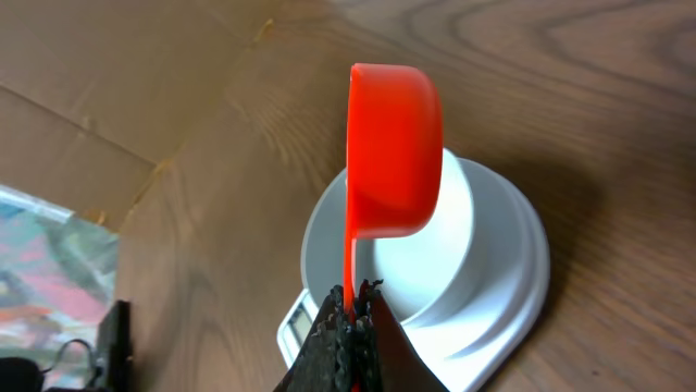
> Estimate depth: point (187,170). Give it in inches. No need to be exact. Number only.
30
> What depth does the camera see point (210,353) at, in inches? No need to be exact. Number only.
16
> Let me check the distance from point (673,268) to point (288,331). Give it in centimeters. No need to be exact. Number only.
27
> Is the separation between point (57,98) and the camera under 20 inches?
no
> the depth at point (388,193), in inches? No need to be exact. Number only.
4
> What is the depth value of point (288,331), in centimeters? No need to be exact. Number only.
31
